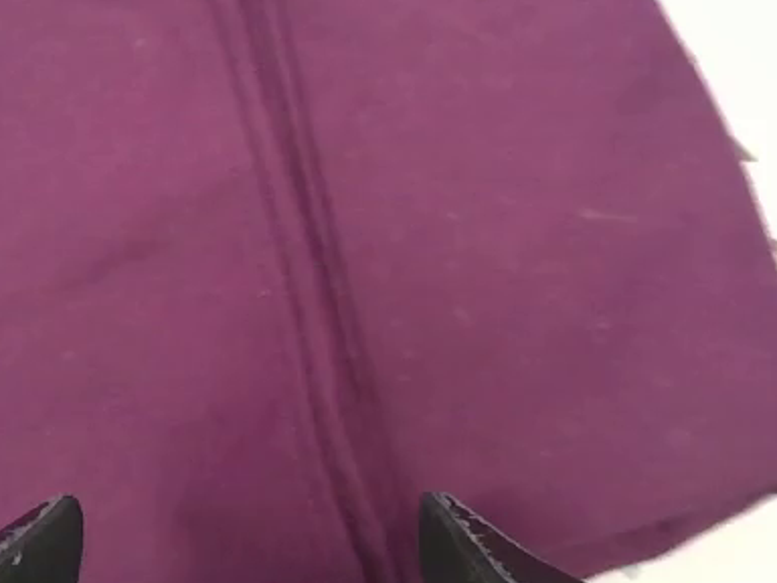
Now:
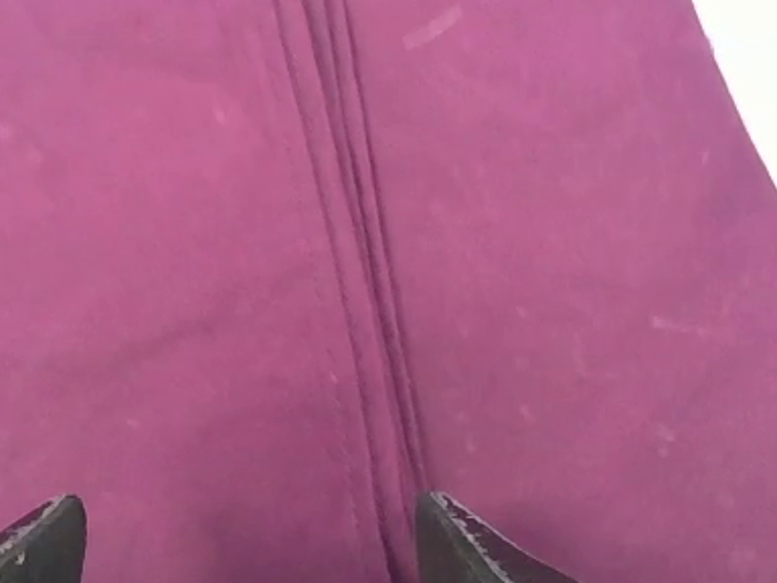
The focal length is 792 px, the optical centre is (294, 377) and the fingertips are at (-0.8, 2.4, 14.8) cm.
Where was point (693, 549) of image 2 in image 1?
[631, 434]
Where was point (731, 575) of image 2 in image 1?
[669, 457]
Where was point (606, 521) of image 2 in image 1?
[546, 412]
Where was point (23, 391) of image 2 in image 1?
out of view
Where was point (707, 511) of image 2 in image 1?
[644, 395]
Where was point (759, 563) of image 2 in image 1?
[696, 443]
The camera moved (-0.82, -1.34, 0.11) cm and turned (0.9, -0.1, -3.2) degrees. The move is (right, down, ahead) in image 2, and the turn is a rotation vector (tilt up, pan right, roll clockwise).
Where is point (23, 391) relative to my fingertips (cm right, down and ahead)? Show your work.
Match in image 1: out of view, so can't triangulate
Estimated depth ≈ 18.6 cm
Right of the camera = (x - centre x) · depth / focal length = (23 - 294) · 18.6 / 792 = -6.4 cm
Down from the camera = (y - centre y) · depth / focal length = (391 - 377) · 18.6 / 792 = 0.3 cm
Offset = (right, down, depth) - fingertips = (-6.4, 0.3, 18.6) - (-0.8, 2.4, 14.8) = (-5.6, -2.1, 3.8) cm
If I closed now, would that point be between the fingertips? no
